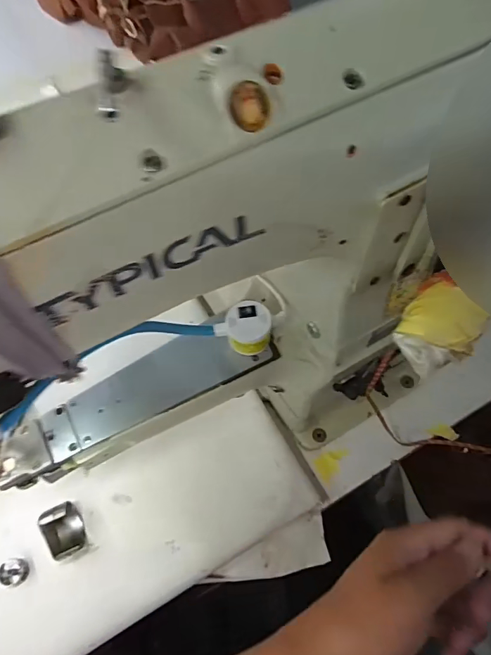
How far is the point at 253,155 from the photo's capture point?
17.7cm

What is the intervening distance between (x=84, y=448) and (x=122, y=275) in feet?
0.684

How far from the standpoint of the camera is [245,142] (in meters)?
0.172

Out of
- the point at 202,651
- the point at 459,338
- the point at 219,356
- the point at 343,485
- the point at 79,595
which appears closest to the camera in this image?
the point at 459,338

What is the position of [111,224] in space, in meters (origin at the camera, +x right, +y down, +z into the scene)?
(-0.050, -0.038, 0.166)

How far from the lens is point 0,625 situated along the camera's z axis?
1.333 ft

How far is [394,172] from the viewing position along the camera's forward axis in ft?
0.679

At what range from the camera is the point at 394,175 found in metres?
0.207

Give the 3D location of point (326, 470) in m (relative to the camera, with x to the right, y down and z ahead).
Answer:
(0.089, 0.158, 0.494)

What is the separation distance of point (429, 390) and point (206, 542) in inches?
11.70

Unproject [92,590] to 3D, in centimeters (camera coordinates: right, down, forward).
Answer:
(-14.2, 24.5, 41.6)

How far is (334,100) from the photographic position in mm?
180

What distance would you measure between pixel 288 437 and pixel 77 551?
0.236 m

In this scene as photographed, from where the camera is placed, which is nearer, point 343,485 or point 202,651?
point 343,485

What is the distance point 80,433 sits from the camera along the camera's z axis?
1.148 feet

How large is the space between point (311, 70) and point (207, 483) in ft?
1.290

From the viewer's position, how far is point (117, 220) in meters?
0.166

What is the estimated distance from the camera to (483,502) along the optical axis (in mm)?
513

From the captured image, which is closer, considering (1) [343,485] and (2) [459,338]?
(2) [459,338]

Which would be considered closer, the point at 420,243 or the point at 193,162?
the point at 193,162

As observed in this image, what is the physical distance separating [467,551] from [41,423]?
320 millimetres

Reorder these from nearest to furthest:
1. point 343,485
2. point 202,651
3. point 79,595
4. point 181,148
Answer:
point 181,148 < point 79,595 < point 343,485 < point 202,651

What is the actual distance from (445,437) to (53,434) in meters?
0.401
